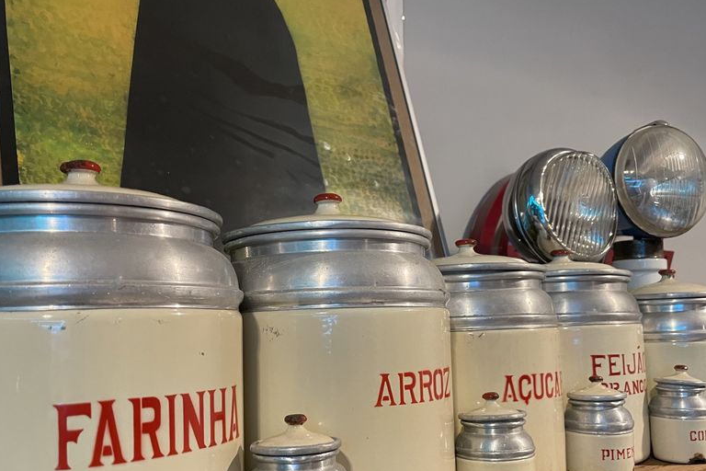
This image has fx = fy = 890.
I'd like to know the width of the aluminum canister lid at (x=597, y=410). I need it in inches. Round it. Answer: 2 in
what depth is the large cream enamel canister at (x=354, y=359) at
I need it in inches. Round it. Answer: 24 in
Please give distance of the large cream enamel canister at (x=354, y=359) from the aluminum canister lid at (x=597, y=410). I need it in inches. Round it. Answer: 11 in
